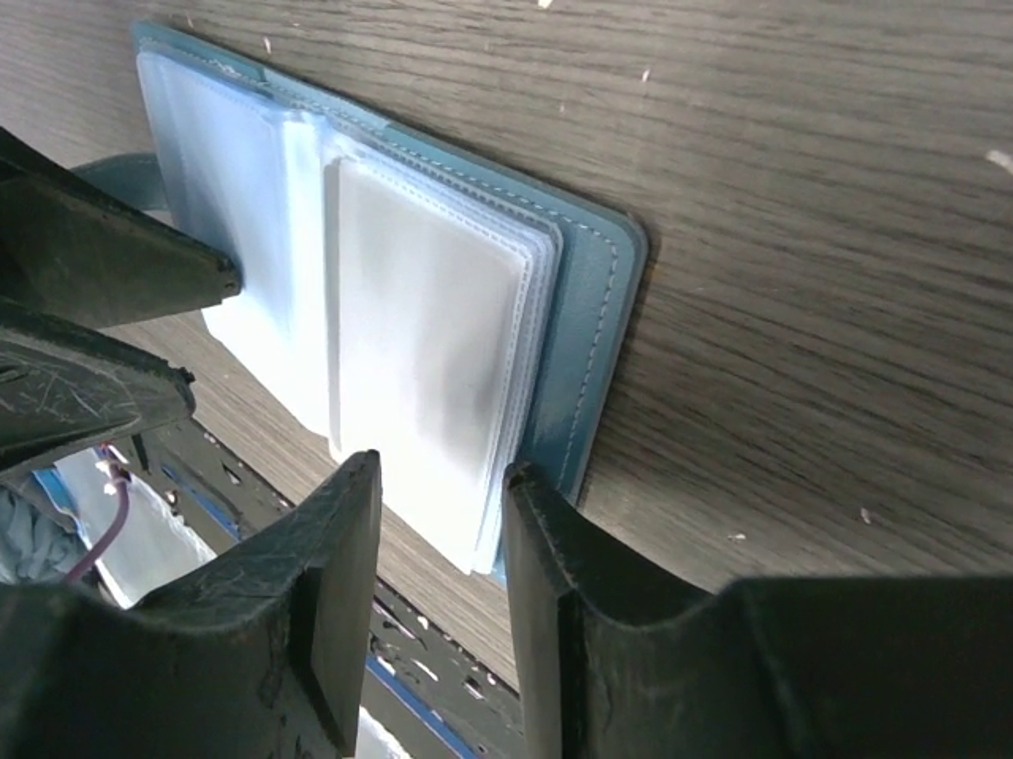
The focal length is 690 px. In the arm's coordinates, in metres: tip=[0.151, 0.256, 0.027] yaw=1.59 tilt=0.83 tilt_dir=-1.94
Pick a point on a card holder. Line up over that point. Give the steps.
Card holder: pixel (420, 260)
Going straight down, the gripper lands at: (461, 456)
Error right in the image ≈ -0.011 m
Error up in the image ≈ 0.044 m
Image right, in the arm's axes = (cos(yaw), sin(yaw)) = (cos(1.59), sin(1.59)) = (-0.019, 1.000)
Image up, in the arm's axes = (-sin(yaw), cos(yaw)) = (-1.000, -0.019)
Move = error right × image right + error up × image up = -0.011 × (-0.019, 1.000) + 0.044 × (-1.000, -0.019) = (-0.044, -0.012) m
Goal = tip + move = (0.151, 0.256) + (-0.044, -0.012) = (0.107, 0.244) m
Distance to move = √((-0.044)² + (-0.012)²) = 0.046 m
Lined up before the move (within 0.02 m)? 0.046 ≥ 0.02, so no
